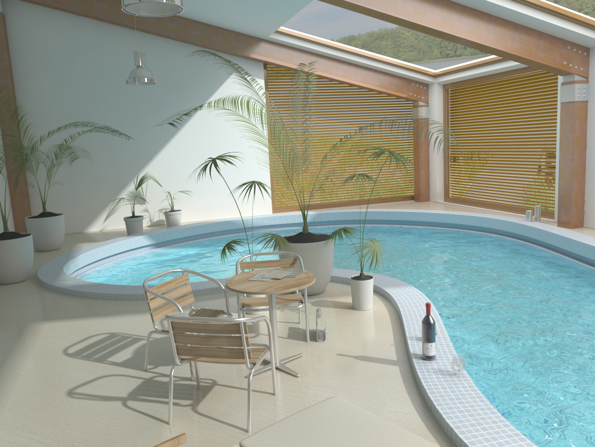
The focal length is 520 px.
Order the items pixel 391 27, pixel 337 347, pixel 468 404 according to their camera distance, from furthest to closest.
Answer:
pixel 391 27 > pixel 337 347 > pixel 468 404

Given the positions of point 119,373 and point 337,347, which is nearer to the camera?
point 119,373

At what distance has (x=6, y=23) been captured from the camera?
10.6 metres

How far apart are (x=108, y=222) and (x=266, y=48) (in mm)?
5401

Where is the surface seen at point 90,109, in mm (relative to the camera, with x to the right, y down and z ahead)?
(-4541, -2503, 11297)

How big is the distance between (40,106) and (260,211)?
535cm

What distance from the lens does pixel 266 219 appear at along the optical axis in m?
12.0

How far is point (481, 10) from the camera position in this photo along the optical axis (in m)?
7.92

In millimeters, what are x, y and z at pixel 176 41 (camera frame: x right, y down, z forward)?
(-2740, -4107, 11653)

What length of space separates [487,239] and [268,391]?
726 centimetres

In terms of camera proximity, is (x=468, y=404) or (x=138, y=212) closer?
(x=468, y=404)

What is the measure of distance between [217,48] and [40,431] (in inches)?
388

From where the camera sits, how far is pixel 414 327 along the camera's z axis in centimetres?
457

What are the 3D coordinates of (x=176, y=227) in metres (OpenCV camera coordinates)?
(-2.59, 0.09, 11.05)

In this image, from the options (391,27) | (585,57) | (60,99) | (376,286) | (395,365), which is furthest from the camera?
(391,27)

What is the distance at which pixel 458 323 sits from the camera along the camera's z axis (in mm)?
5560

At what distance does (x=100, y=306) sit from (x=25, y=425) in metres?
2.63

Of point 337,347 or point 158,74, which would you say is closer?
point 337,347

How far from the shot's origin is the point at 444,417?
10.2 ft

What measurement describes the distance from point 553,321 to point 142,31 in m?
9.95

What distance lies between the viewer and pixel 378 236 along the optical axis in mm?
10670

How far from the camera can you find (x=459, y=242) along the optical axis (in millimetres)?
9684

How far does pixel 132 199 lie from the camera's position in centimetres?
1181
